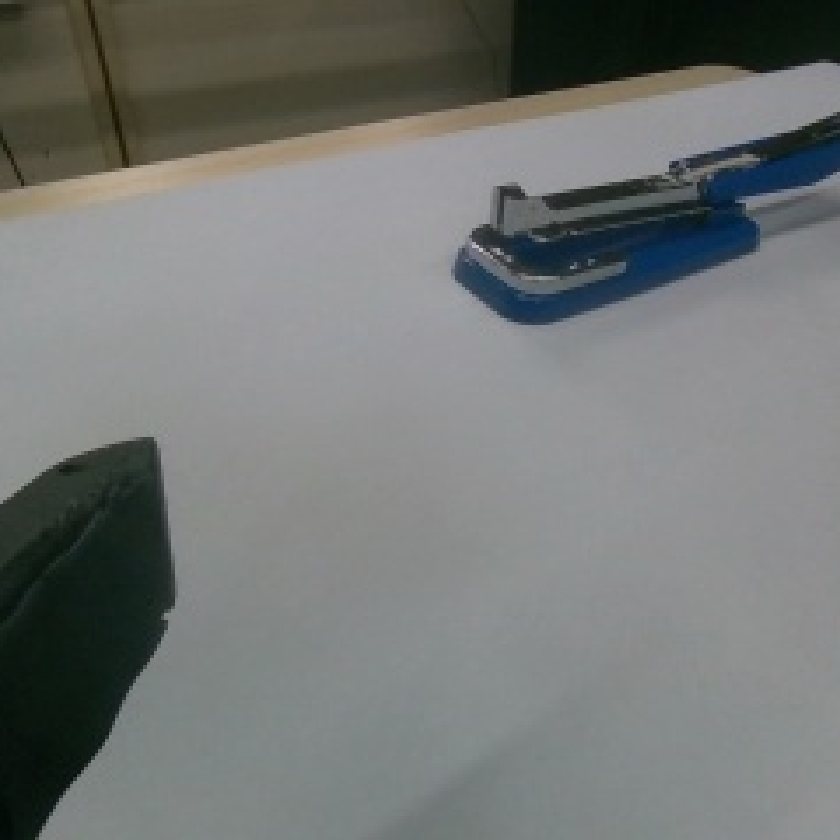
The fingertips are 0.073 m off the work surface.
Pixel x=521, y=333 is 0.000 m above the work surface.
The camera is 0.150 m above the work surface.
